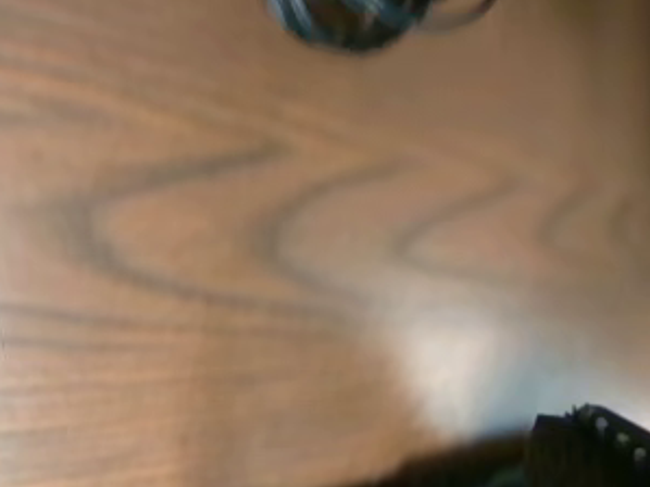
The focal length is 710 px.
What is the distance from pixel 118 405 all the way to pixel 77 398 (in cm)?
2.1

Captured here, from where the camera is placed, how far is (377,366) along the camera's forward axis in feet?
1.39

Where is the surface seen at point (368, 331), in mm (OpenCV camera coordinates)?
(22, 48, 405)

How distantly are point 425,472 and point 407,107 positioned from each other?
0.870ft

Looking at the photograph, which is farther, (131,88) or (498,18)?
(498,18)

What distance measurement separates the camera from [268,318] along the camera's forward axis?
1.141ft

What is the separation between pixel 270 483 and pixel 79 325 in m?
0.17

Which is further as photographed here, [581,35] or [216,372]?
[581,35]

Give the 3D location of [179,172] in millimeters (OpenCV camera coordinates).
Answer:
(-60, -29, 282)

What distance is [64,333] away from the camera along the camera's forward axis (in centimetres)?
27.2

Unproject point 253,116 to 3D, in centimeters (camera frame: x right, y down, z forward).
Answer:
(-3.1, -5.4, 29.8)

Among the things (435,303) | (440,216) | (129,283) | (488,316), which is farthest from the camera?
(488,316)

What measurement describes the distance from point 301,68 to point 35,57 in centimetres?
12.0

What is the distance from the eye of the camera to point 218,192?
0.983 ft

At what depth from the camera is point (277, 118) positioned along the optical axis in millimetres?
307

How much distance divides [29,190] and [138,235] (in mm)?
52

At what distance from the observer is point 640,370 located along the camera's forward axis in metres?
0.70

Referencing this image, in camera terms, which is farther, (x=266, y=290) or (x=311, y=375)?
(x=311, y=375)

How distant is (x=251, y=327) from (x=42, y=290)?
11.2cm

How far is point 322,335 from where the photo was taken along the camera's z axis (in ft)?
1.25

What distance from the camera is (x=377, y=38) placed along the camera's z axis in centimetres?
31.6

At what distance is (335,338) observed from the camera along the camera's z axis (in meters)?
0.39

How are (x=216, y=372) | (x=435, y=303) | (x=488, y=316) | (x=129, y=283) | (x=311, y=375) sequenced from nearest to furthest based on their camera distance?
(x=129, y=283) → (x=216, y=372) → (x=311, y=375) → (x=435, y=303) → (x=488, y=316)
